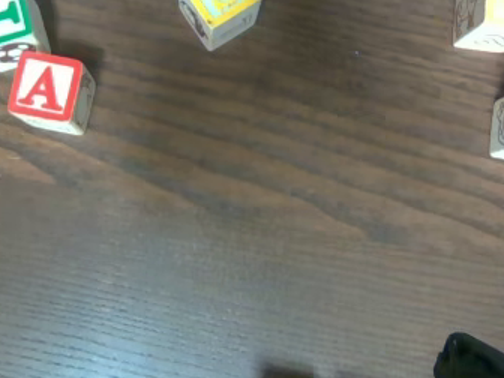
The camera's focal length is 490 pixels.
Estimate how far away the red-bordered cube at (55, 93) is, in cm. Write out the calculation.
Real size ≈ 3.7 cm
Opposite edges: (14, 84), (91, 101)
Size in the image = √((91 − 14)² + (101 − 84)²) = 79 px
Depth = focal length × real size ÷ size in the image = 490 × 3.7 ÷ 79 = 22.9 cm
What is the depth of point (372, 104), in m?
0.25
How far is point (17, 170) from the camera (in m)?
0.25
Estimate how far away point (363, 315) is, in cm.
24.5
